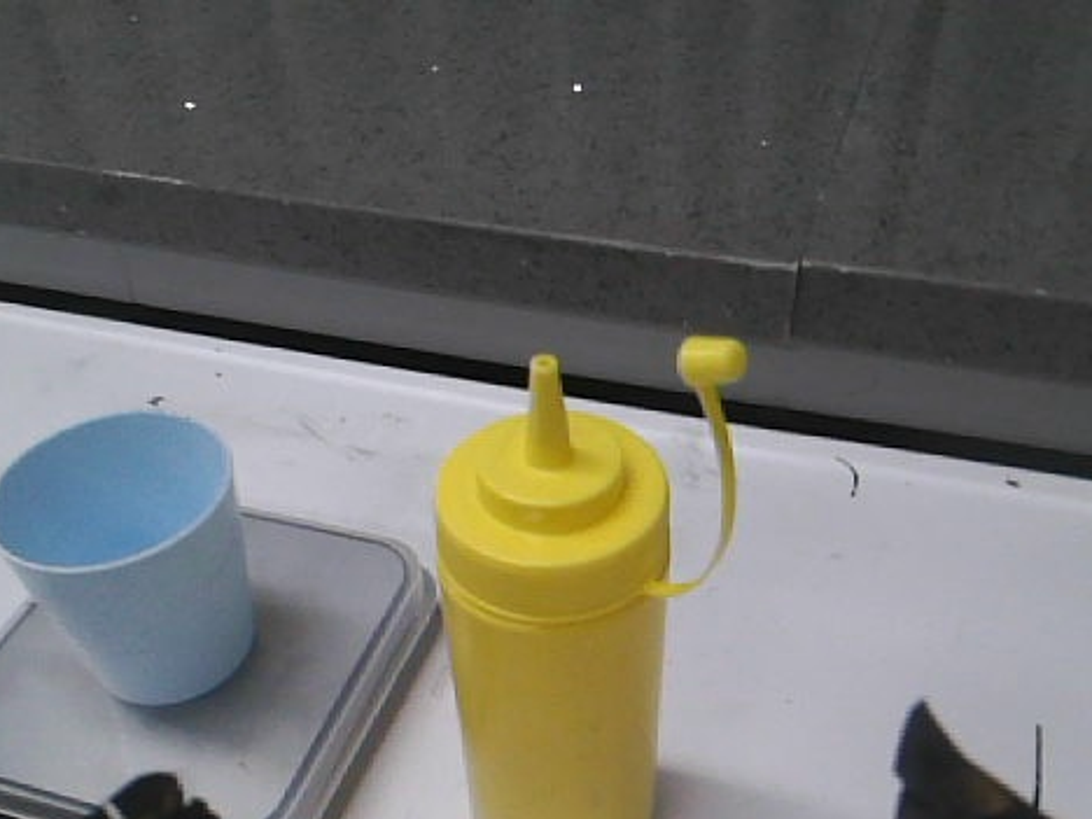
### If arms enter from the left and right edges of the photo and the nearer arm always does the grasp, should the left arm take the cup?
yes

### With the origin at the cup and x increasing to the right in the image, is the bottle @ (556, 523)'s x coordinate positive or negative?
positive

